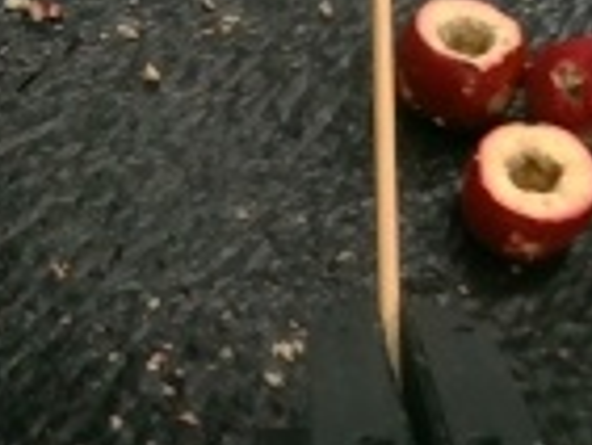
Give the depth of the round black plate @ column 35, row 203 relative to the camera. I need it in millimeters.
185 mm
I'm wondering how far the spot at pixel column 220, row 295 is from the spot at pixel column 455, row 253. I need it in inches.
2.1 in
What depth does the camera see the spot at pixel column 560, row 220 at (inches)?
7.3 in
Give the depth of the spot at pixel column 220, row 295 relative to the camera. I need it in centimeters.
18.1 cm
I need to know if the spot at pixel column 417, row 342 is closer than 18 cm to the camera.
Yes
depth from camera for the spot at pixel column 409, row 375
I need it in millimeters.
95 mm
